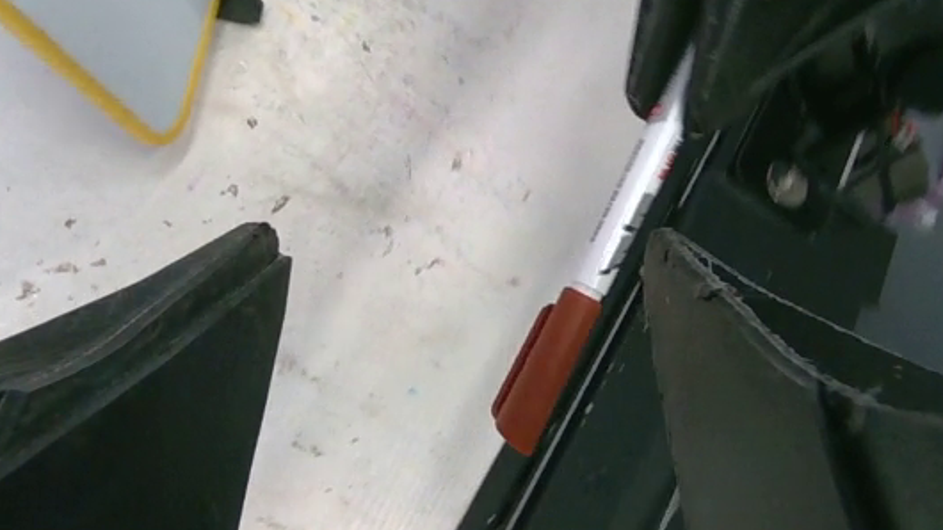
[request] Left or right of the gripper: the marker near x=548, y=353?
[reply] Right.
